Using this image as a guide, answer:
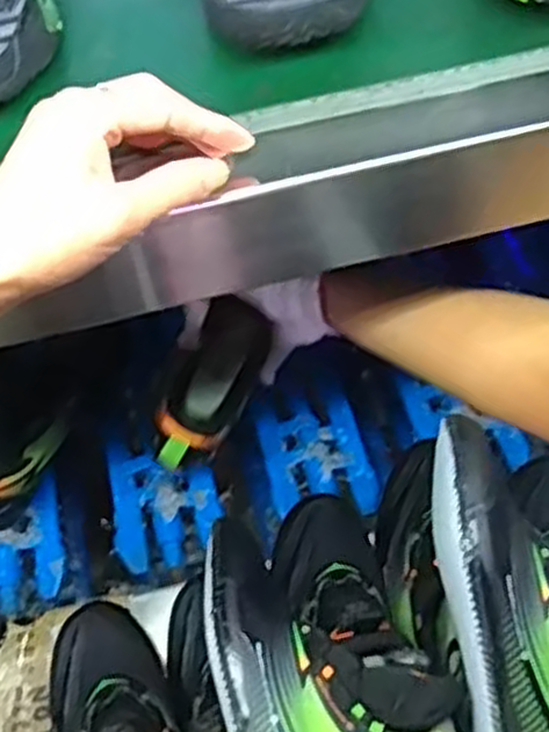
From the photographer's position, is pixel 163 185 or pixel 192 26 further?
pixel 192 26

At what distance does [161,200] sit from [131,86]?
0.059 m

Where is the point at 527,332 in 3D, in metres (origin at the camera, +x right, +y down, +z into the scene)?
(0.161, -0.022, 0.548)

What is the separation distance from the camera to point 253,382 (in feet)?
2.424

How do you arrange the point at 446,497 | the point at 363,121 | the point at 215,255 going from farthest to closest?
the point at 215,255, the point at 446,497, the point at 363,121

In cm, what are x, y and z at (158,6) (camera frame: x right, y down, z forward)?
(-6.8, -20.9, 49.5)

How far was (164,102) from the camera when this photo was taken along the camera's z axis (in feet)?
1.253

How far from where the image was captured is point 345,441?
801 mm

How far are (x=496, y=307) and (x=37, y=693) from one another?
0.439 m

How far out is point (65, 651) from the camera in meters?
0.645

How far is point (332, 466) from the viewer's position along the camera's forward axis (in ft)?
2.552

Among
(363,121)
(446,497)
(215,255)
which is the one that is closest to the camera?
(363,121)

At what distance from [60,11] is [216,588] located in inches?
13.58

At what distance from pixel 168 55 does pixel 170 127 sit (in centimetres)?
11.8

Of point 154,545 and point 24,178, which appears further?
point 154,545

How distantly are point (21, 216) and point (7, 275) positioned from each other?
2.6 cm

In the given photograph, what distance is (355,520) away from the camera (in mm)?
699

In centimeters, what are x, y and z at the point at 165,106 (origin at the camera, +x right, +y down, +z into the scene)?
(-4.9, -11.6, 38.1)

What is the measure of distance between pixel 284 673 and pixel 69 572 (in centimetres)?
50.4

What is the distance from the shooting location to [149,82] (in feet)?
1.275

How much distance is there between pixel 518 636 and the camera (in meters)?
0.478

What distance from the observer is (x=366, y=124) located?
456 mm

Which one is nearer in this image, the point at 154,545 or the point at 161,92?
the point at 161,92
